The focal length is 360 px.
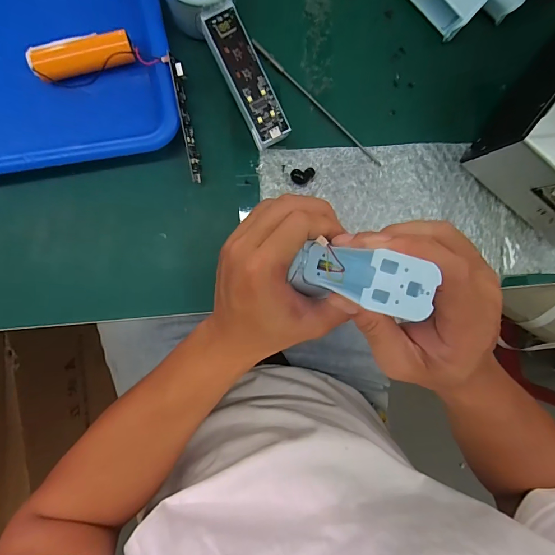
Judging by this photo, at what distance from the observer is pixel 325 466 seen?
292mm

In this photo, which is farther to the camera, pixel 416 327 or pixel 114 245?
pixel 114 245

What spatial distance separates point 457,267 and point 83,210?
28.8cm

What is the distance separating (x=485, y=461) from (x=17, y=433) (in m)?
0.69

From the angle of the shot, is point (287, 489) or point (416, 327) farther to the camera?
point (287, 489)

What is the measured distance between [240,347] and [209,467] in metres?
0.13

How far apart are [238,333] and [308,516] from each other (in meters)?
0.15

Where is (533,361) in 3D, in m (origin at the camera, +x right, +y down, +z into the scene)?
(0.827, 0.273, 1.159)

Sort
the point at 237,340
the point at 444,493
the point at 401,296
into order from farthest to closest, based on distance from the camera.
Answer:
the point at 444,493 → the point at 237,340 → the point at 401,296

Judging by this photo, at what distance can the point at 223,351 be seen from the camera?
0.26 m

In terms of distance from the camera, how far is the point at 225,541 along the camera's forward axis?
0.23m

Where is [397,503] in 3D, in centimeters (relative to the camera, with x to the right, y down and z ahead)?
(9.3, 17.4, 27.6)

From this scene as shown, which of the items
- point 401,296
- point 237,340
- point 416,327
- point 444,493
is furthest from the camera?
point 444,493

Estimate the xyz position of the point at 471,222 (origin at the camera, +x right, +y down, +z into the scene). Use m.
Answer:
(0.175, -0.049, 0.322)

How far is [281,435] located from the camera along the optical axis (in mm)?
304

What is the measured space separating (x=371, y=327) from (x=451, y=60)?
0.25m

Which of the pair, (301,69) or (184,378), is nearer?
(184,378)

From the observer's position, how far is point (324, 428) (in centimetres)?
30.5

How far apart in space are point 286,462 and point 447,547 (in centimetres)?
12.1

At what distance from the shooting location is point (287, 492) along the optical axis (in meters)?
0.28

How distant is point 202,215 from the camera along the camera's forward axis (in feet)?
0.99

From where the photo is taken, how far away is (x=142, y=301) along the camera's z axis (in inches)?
12.03

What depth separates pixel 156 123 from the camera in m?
0.28
